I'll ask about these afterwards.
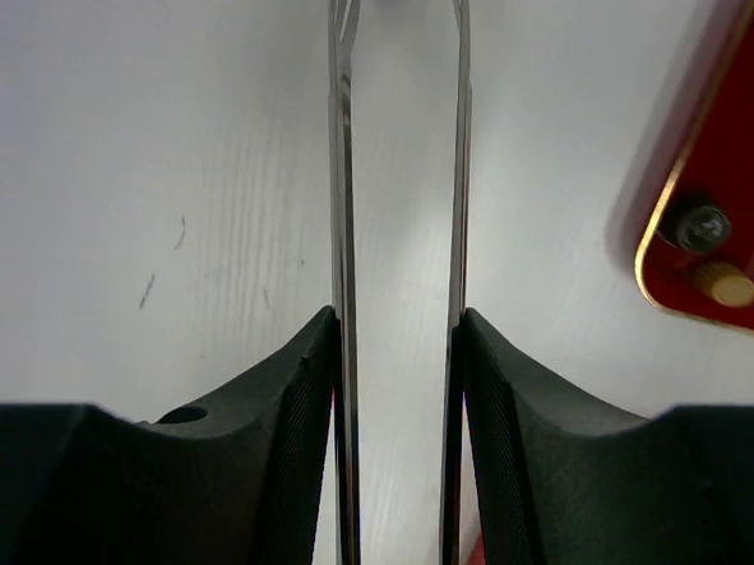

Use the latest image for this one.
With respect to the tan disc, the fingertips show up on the left side of the frame.
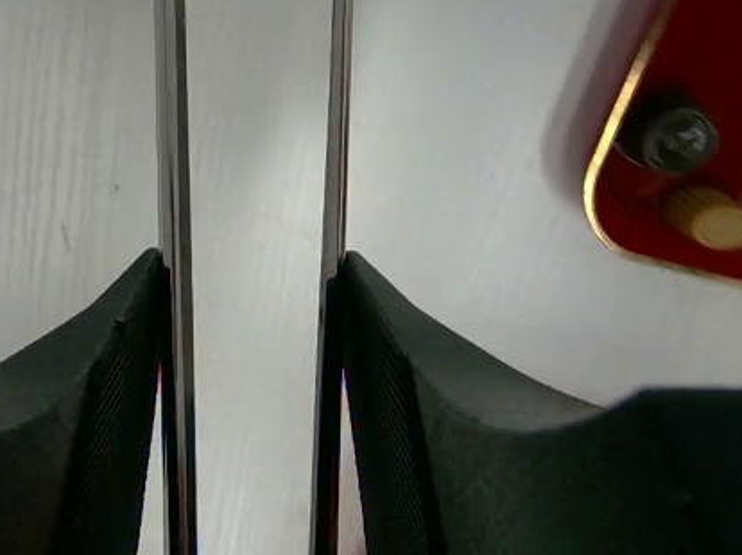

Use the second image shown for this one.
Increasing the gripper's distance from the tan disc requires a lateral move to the left.
